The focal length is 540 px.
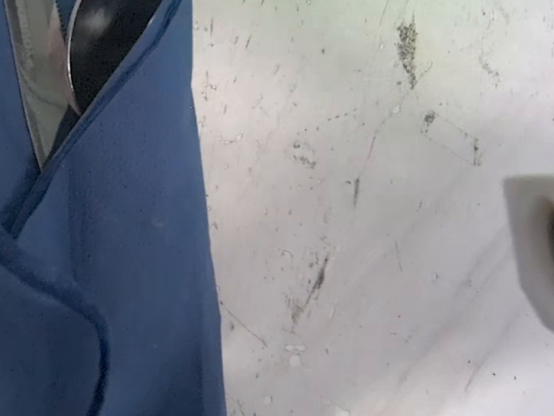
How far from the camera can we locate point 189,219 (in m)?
0.175

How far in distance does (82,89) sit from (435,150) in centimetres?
19.2

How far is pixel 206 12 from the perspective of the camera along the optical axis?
183 mm

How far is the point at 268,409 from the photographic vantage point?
0.211m

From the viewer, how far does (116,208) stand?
153 mm

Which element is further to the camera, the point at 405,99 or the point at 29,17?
the point at 405,99

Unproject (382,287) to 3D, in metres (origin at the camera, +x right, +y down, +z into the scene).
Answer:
(0.040, 0.030, 0.262)

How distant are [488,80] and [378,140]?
0.101m

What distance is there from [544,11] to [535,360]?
0.186 metres

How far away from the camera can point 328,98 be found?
0.232 meters

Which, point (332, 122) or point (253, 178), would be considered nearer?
point (253, 178)

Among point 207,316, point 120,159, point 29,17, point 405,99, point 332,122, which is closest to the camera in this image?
point 29,17

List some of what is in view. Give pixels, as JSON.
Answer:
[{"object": "napkin", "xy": [70, 282]}]

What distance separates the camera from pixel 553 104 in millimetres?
385

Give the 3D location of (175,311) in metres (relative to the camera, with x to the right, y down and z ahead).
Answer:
(-0.032, 0.030, 0.171)

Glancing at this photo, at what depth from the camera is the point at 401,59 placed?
26.9cm

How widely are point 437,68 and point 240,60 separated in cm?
12.9

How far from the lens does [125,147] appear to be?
0.153 metres
